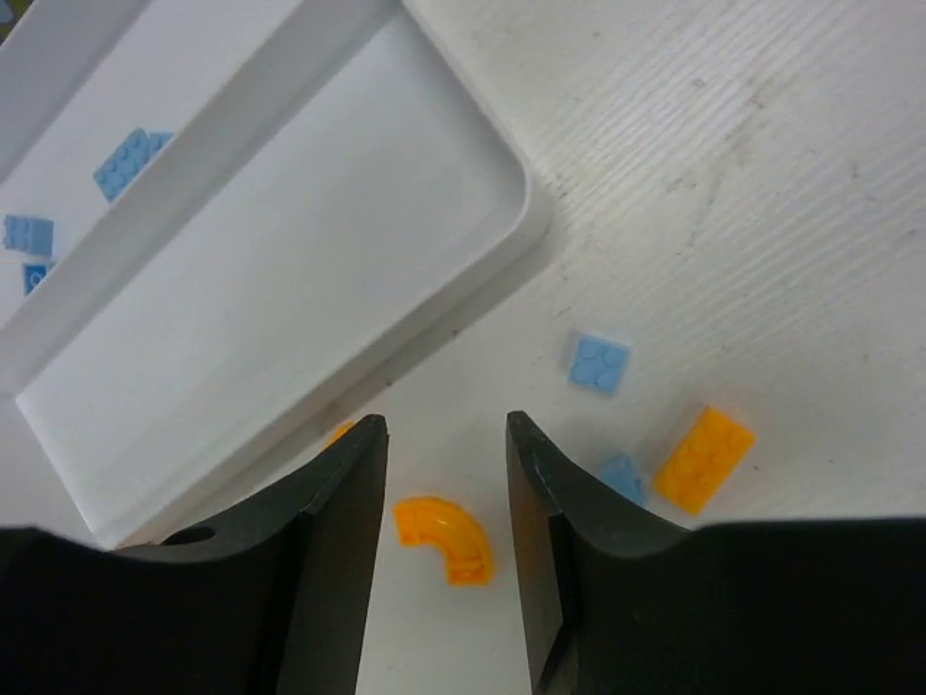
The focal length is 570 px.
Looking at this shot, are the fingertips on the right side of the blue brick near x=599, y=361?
No.
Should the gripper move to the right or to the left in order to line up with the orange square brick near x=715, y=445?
right
